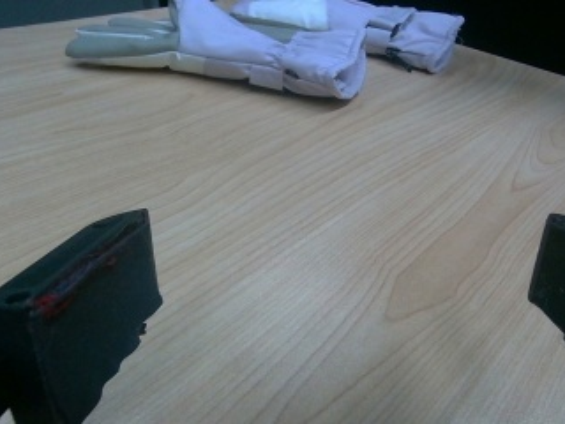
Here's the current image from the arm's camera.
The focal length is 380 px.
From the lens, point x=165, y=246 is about 6.9in away.
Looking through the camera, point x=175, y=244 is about 7.0in away.
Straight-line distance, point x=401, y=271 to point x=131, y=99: 9.2in.
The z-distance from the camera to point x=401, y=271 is 6.6in.
